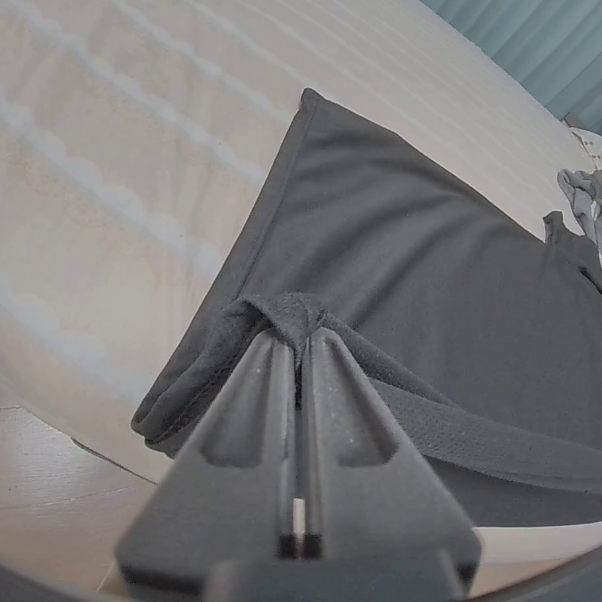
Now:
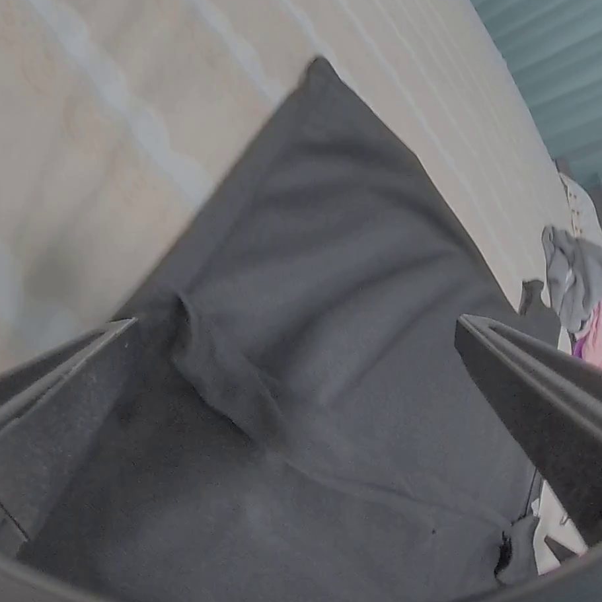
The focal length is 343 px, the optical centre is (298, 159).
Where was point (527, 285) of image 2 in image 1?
[547, 218]
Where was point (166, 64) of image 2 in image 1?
[219, 115]
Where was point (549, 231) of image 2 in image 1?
[563, 175]
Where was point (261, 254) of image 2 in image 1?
[306, 204]
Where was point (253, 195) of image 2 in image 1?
[291, 174]
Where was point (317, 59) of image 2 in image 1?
[306, 90]
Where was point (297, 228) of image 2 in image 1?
[324, 189]
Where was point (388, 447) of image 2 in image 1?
[441, 332]
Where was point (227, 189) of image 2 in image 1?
[275, 173]
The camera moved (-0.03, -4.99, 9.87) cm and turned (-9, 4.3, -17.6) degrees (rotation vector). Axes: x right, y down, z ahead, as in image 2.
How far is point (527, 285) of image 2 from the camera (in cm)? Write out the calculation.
Match in image 1: (547, 218)
Lens distortion: too large to triangulate
Depth by eye ≈ 40.8 cm
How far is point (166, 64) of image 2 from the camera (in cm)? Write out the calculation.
Match in image 1: (219, 115)
Lens distortion: too large to triangulate
Depth by eye ≈ 14.9 cm
